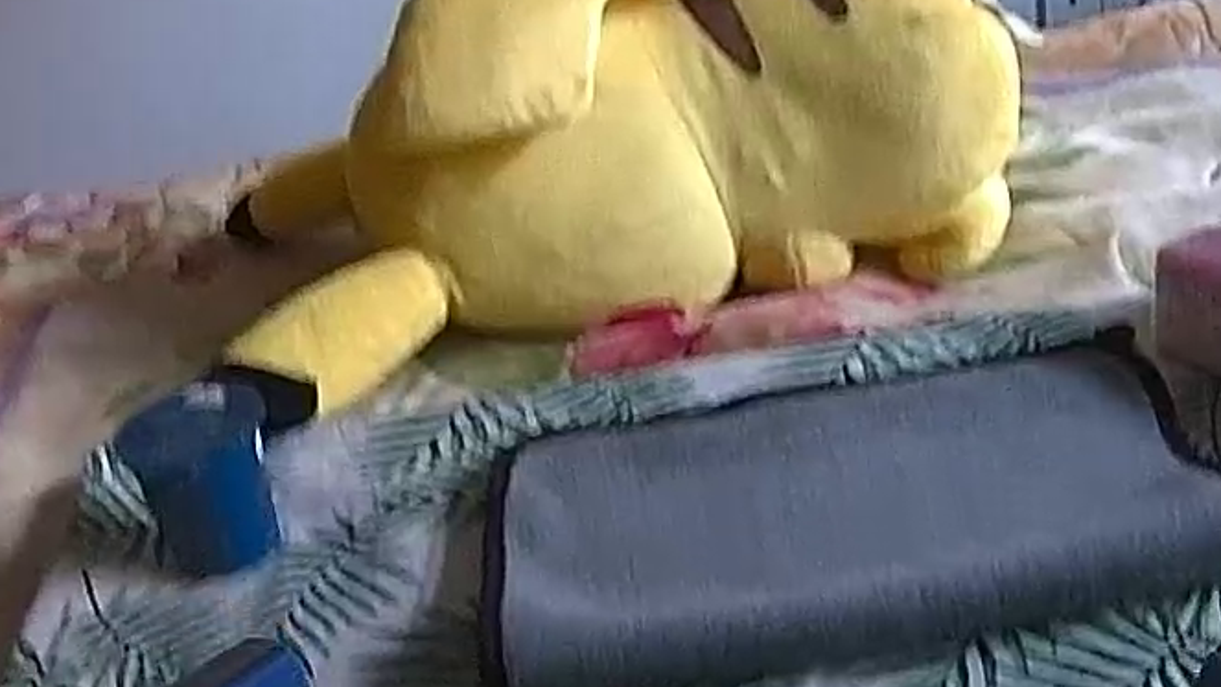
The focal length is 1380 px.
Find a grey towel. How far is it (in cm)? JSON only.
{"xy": [895, 518], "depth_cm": 54.7}
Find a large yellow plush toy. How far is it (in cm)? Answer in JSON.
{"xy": [599, 118], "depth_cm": 73.9}
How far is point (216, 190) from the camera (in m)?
1.020
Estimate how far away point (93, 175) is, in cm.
179.3
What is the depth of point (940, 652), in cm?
49.2
